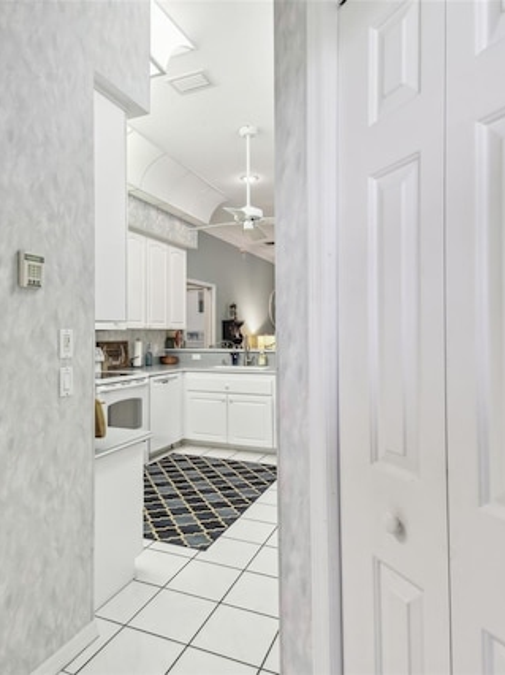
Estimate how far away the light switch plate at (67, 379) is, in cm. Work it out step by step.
Endpoints: (66, 366), (66, 397)
Real size: about 12.4 cm
Size in pixels = 397 - 366 = 31 px
Focal length: about 470 px
Distance from the camera = focal length * real size / size in pixels = 470 * 12.4 / 31 = 188.0 cm
